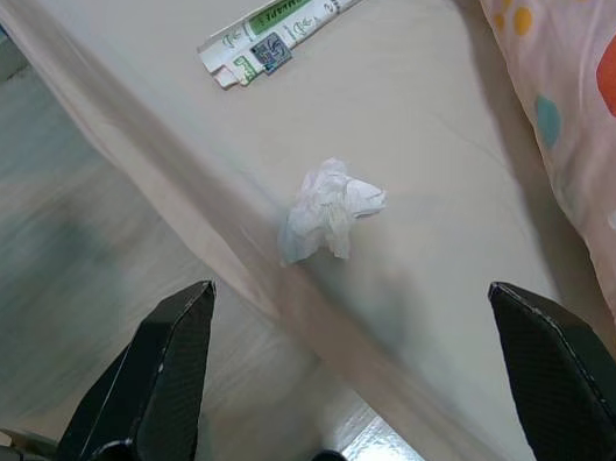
(1) Less than 15 cm between the lens and the spot at pixel 462,289? (Y/N)
Solution: N
(2) The spot at pixel 483,259 — depth, in cm? A rough figure will do. Tell me briefly.
Solution: Roughly 30 cm from the viewpoint.
(3) Distance between the spot at pixel 196,30 and the spot at pixel 331,91 please
(Unit: cm) A rough figure will do. Tell me briefly.
Solution: ~13 cm
(4) So which is further, the spot at pixel 331,91 or the spot at pixel 568,63? Tell me briefly.
Solution: The spot at pixel 331,91, by depth.
(5) In this picture, how far from the camera is the spot at pixel 484,59, in cm? A rough figure will do. Tell me briefly.
Solution: Its depth is about 35 cm.
(6) Judging from the image, how far is the spot at pixel 483,259 from the spot at pixel 267,65, in cm? A rough figure will do. Tell me briefly.
Solution: Roughly 21 cm in a straight line.
